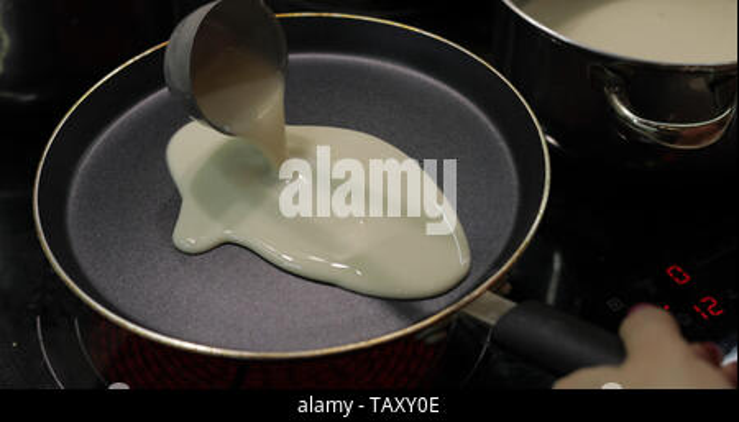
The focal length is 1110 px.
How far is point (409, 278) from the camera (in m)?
0.563
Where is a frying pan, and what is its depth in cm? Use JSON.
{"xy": [247, 289], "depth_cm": 57.2}
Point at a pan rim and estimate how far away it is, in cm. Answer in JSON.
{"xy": [304, 352], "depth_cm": 51.6}
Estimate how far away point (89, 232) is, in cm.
59.3
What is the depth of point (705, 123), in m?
0.520
